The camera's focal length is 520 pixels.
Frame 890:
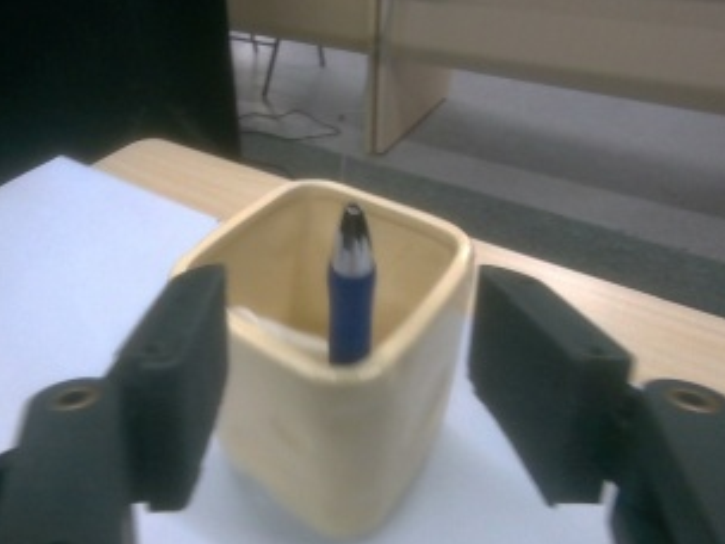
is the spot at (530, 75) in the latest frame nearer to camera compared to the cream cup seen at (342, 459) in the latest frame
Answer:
no
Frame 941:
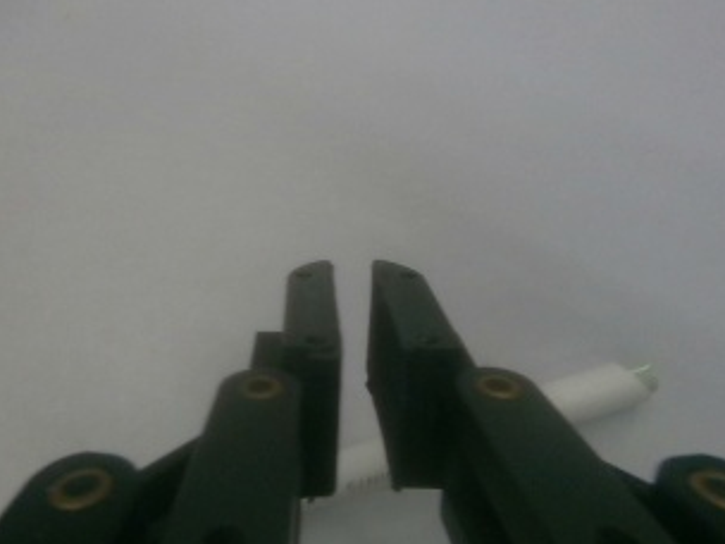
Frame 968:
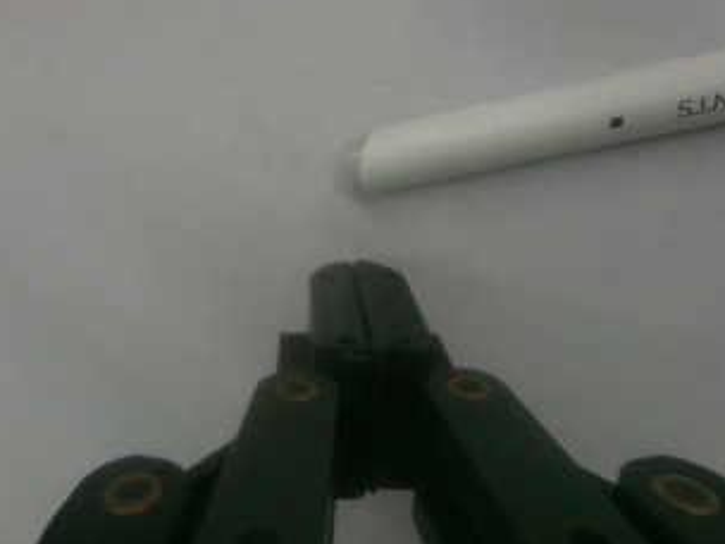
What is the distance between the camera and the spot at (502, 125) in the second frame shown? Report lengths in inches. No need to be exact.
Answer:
8in
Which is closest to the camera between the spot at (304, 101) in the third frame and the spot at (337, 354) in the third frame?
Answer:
the spot at (337, 354) in the third frame
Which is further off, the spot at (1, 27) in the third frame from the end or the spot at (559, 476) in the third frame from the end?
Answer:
the spot at (1, 27) in the third frame from the end
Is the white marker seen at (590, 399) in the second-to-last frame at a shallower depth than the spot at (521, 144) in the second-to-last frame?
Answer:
yes
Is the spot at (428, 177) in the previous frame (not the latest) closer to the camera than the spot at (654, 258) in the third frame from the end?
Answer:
yes
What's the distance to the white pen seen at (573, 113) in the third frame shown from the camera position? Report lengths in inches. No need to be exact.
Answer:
4in
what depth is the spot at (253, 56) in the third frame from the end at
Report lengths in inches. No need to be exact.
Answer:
96in
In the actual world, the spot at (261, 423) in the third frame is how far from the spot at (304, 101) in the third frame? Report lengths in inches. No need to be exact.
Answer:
3in
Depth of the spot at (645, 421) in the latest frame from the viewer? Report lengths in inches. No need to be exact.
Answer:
4in
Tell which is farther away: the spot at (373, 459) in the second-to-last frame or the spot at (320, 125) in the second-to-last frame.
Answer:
the spot at (320, 125) in the second-to-last frame
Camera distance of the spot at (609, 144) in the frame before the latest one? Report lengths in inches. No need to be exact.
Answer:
8in
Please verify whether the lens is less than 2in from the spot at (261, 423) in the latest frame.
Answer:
no
